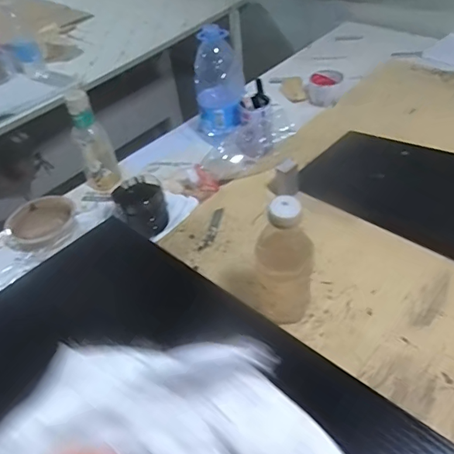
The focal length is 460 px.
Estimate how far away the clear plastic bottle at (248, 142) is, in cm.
93.1
